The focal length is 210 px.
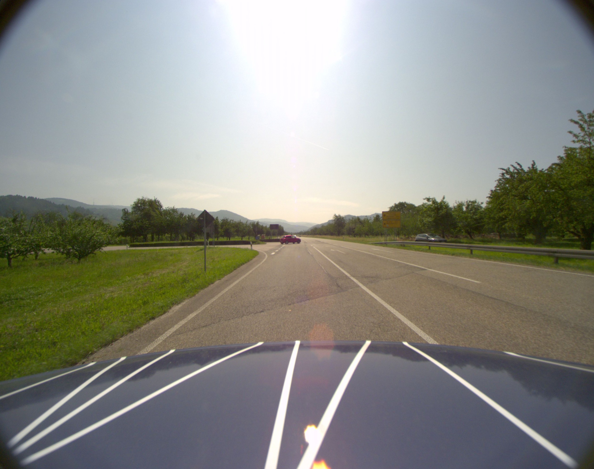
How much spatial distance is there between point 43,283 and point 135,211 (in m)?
66.1

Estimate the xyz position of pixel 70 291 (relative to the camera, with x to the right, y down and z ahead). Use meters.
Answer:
(-8.47, 2.04, 7.76)

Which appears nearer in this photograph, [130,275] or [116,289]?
[116,289]

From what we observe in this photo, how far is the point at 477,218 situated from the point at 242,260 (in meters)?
29.3

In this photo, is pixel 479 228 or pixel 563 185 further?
pixel 479 228

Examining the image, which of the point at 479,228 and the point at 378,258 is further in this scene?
the point at 479,228

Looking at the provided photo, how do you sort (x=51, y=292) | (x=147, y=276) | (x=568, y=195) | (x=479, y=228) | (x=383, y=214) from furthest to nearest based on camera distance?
(x=479, y=228), (x=383, y=214), (x=568, y=195), (x=147, y=276), (x=51, y=292)

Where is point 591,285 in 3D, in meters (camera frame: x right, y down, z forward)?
(8.43, 1.39, 6.00)

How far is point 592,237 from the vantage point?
504 inches

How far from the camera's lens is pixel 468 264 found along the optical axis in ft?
34.1

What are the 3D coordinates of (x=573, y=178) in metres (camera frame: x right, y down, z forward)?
(16.69, -3.55, 12.66)

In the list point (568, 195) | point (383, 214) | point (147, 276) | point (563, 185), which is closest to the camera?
point (147, 276)

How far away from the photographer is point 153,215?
63.0 m

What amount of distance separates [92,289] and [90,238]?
10794 mm

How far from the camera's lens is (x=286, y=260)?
1354 cm

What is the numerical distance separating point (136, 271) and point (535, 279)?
54.7ft

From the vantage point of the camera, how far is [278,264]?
11934 mm

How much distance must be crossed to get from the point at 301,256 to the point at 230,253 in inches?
295

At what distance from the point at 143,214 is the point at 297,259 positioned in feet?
217

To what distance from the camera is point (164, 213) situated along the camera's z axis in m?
75.6

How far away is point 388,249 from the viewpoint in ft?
69.0

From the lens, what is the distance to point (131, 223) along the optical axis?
5624 cm

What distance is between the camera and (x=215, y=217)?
64.5 meters
